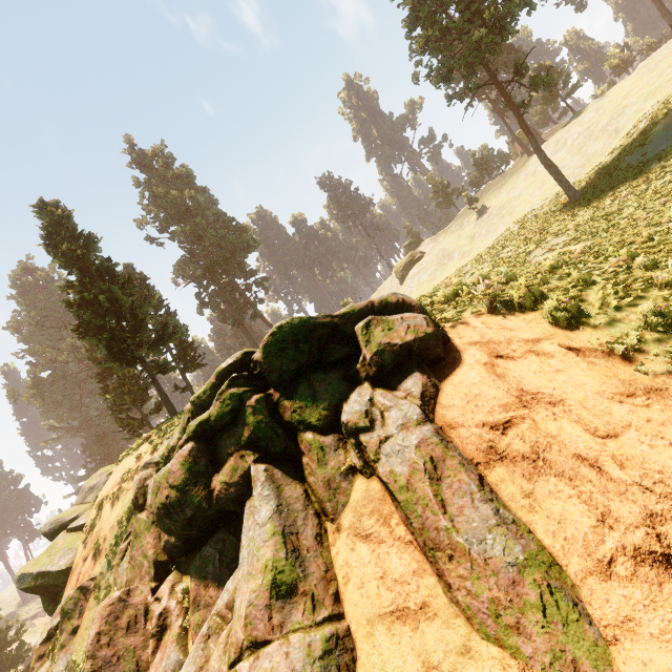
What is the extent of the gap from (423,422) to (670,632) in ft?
10.9

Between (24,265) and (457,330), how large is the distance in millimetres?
85291

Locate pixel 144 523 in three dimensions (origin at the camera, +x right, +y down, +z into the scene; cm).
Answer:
(-581, 568, 1018)

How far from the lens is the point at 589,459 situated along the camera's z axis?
181 inches

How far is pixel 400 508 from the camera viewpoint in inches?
204

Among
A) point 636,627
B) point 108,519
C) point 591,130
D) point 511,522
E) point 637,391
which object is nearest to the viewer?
point 636,627

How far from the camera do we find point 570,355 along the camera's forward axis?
5.93m

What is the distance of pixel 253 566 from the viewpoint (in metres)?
5.54

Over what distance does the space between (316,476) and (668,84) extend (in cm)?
4047

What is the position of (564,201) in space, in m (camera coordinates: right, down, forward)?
(18.55, -10.96, 27.30)

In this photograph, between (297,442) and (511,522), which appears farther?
(297,442)

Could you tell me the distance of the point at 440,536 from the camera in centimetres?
456

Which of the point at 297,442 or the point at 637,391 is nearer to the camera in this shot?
the point at 637,391

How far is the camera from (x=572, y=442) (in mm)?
4855

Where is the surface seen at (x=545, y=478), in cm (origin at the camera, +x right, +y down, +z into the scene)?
(293, 199, 470)

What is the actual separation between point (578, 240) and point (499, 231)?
85.6ft

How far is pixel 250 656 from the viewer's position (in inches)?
183

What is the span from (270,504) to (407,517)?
2.66 metres

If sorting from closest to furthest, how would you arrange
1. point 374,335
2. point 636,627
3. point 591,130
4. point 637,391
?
point 636,627 → point 637,391 → point 374,335 → point 591,130

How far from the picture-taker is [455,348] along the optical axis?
715cm

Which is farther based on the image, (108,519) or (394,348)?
(108,519)

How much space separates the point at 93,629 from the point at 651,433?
39.3 ft

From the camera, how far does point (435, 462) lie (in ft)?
16.7
